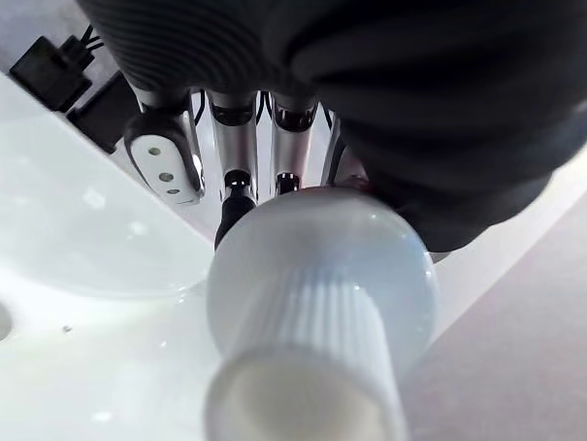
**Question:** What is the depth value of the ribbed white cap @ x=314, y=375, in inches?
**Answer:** Estimated at 2.0 inches.

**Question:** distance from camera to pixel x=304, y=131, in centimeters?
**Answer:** Roughly 12.4 centimeters from the viewpoint.

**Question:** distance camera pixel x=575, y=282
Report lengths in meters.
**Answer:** Depth: 0.751 meters.

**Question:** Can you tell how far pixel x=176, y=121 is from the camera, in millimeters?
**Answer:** 97 millimeters, roughly.

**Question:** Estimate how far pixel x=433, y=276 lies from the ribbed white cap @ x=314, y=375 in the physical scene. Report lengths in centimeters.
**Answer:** Around 4.3 centimeters.

